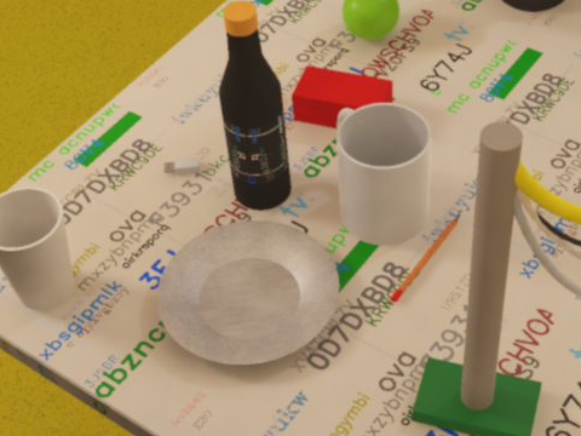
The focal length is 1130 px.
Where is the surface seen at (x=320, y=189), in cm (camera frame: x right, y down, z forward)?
(3.1, -2.9, 117.5)

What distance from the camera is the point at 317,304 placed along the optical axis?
105.9 centimetres

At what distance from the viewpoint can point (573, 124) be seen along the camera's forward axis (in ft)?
3.98

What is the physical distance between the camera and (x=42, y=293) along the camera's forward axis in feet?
3.51

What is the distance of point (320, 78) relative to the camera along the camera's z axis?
1233 millimetres

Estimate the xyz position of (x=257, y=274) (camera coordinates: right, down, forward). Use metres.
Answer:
(-0.032, 0.055, 1.100)

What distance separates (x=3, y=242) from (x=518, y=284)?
1.609ft

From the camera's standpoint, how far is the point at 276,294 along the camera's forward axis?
1.08m

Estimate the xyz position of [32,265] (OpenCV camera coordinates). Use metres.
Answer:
(-0.235, 0.044, 1.031)

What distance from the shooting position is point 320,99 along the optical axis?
3.970ft

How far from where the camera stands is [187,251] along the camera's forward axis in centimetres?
111.0

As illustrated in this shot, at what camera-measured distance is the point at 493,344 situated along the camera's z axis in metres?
0.90

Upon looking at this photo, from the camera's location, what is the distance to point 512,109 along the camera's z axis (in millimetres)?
1235
